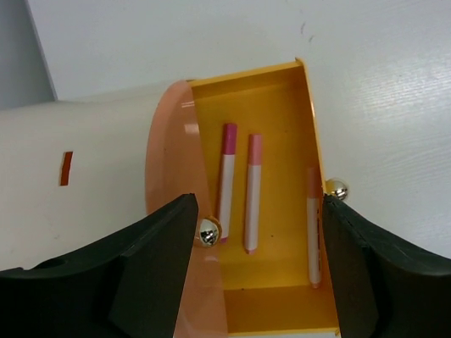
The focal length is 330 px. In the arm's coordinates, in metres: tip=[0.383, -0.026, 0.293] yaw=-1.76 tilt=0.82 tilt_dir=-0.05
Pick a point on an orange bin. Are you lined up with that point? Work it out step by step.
Orange bin: at (276, 92)
Spot straight below the gripper: (290, 167)
Error right in the picture ~ -0.012 m
Error up in the picture ~ 0.072 m
Picture right, in the arm's axes = (cos(yaw), sin(yaw)) = (cos(-1.76), sin(-1.76)) = (-0.188, -0.982)
Picture up, in the arm's axes = (-sin(yaw), cos(yaw)) = (0.982, -0.188)
Move = error right * picture right + error up * picture up = -0.012 * (-0.188, -0.982) + 0.072 * (0.982, -0.188) = (0.073, -0.002) m
Goal = tip + move = (0.383, -0.026) + (0.073, -0.002) = (0.456, -0.028) m
Length of the move = sqrt(0.073**2 + (-0.002)**2) = 0.073 m
Lined up (within 0.02 m)? 0.073 >= 0.02, so no
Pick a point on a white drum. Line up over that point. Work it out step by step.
White drum: at (81, 152)
Spot straight below the gripper: (290, 167)
Error right in the picture ~ -0.118 m
Error up in the picture ~ 0.021 m
Picture right, in the arm's axes = (cos(yaw), sin(yaw)) = (cos(-1.76), sin(-1.76)) = (-0.188, -0.982)
Picture up, in the arm's axes = (-sin(yaw), cos(yaw)) = (0.982, -0.188)
Move = error right * picture right + error up * picture up = -0.118 * (-0.188, -0.982) + 0.021 * (0.982, -0.188) = (0.043, 0.112) m
Goal = tip + move = (0.383, -0.026) + (0.043, 0.112) = (0.426, 0.086) m
Length of the move = sqrt(0.043**2 + 0.112**2) = 0.120 m
Lined up to begin with (within 0.02 m)? 0.120 >= 0.02, so no
